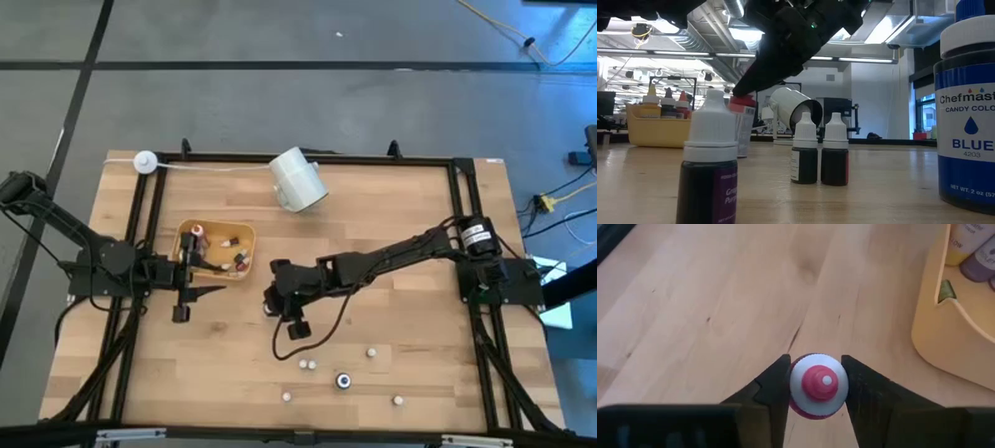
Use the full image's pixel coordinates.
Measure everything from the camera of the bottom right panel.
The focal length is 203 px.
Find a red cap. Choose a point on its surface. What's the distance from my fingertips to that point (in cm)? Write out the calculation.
Where the fingertips would meet: at (815, 369), depth ≈ 10.9 cm
Red cap: at (819, 384), depth ≈ 8.1 cm
Forward = object depth − fingertip depth = 8.1 − 10.9 = -2.8 cm
Right of the fingertips ≈ -0.1 cm
Down from the fingertips ≈ 0.1 cm
Total distance = √(forward² + right² + down²) = √((-2.8)² + (-0.1)² + 0.1²) = 2.8 cm
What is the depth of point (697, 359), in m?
0.168
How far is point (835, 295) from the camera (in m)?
0.200
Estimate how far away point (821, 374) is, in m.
0.082
